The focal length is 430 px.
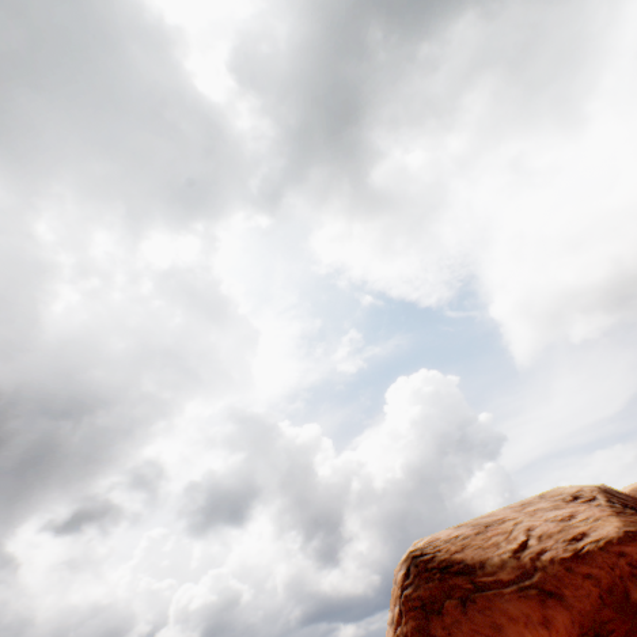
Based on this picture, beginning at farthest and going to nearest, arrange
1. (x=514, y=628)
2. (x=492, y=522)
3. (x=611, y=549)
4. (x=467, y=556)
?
1. (x=492, y=522)
2. (x=467, y=556)
3. (x=611, y=549)
4. (x=514, y=628)

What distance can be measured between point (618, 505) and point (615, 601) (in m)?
4.72

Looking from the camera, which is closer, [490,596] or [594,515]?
[490,596]

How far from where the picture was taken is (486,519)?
17.4 metres

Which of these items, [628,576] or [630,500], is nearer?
[628,576]

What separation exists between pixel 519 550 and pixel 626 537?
3.22 metres

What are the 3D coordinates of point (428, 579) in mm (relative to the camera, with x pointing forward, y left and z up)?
(14107, -3746, -8966)

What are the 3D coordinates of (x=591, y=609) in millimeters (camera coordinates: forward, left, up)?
(11607, -7798, -8416)

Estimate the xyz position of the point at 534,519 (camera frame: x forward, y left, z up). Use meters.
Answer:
(15.60, -8.16, -7.75)

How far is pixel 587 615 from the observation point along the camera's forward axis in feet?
37.9

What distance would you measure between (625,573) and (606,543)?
0.93m

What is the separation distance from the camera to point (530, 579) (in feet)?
41.4

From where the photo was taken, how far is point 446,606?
13167 mm

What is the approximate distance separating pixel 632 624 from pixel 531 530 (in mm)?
3574

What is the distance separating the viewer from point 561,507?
16230 mm

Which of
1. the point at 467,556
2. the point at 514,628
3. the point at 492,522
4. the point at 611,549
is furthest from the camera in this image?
the point at 492,522

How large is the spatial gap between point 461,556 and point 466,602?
5.24 ft

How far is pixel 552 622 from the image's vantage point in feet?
37.7

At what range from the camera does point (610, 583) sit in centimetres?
1181

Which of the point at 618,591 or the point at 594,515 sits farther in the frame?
the point at 594,515

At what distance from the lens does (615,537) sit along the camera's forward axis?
506 inches

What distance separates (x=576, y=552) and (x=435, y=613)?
15.9 ft

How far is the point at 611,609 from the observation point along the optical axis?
11661 mm
